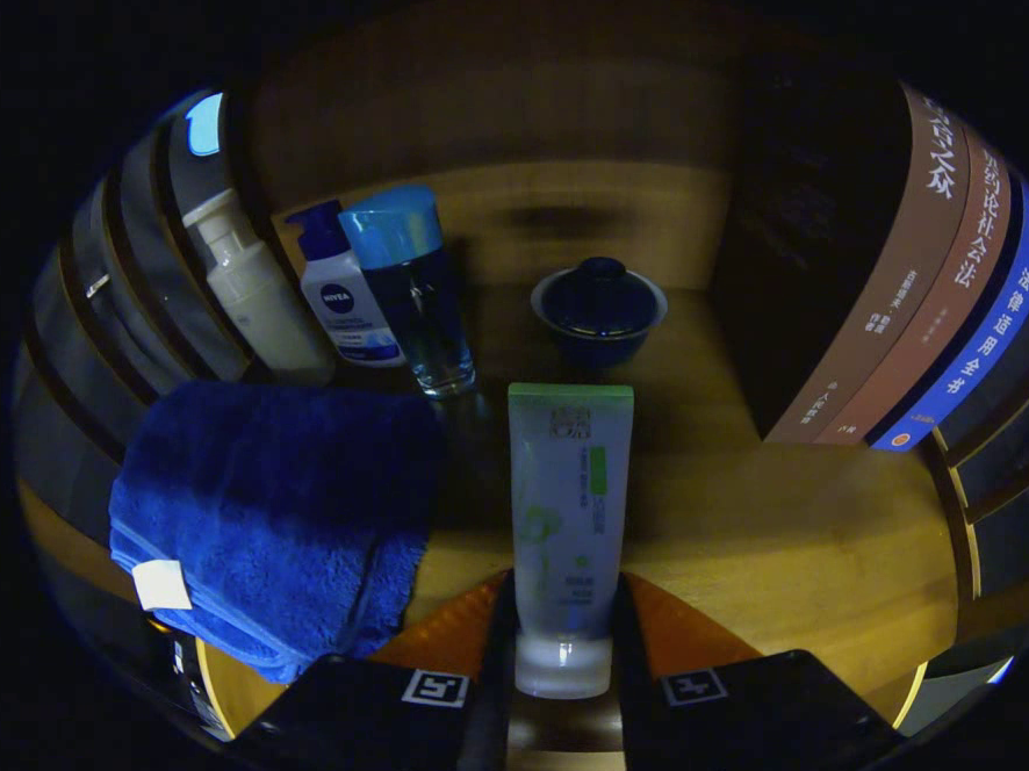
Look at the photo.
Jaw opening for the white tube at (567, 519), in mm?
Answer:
Around 33 millimetres.
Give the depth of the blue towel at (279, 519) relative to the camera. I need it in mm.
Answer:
Around 106 millimetres.
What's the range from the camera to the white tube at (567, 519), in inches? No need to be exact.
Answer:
Around 4 inches.
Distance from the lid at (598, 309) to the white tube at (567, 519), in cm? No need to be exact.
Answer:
Around 12 centimetres.
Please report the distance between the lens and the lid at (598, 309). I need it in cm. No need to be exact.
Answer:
Around 18 centimetres.
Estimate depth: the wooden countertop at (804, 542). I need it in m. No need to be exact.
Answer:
Around 0.16 metres.
